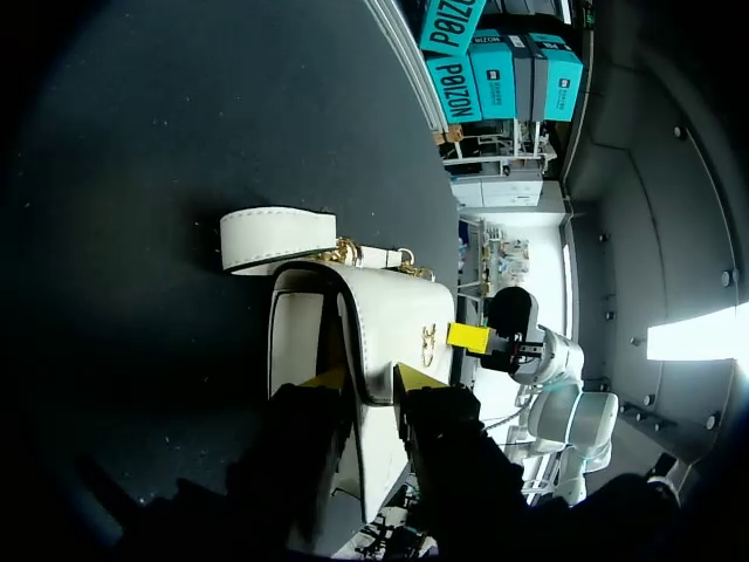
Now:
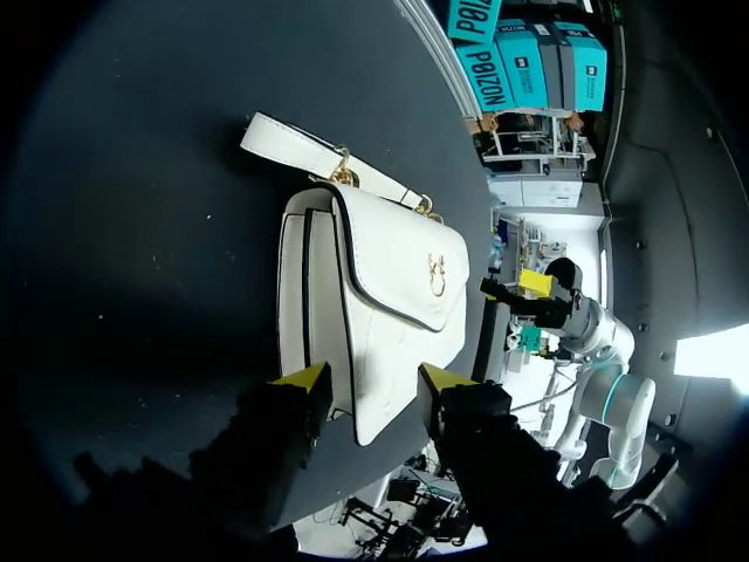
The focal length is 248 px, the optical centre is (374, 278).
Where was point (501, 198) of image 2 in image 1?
[461, 200]
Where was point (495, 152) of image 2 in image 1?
[455, 156]
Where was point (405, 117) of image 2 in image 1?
[387, 165]
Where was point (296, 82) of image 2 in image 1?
[274, 156]
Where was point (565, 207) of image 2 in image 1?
[526, 206]
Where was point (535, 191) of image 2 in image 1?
[495, 192]
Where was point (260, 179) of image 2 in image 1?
[251, 314]
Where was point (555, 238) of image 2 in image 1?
[516, 235]
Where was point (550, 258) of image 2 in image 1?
[512, 256]
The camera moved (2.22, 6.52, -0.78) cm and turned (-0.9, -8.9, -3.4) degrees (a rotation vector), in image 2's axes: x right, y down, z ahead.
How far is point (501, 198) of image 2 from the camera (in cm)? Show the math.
Same point in image 1: (461, 200)
Lens distortion: too large to triangulate
Depth: about 389.7 cm
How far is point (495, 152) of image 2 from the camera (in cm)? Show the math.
Same point in image 1: (455, 156)
Lens distortion: too large to triangulate
Depth: about 309.9 cm
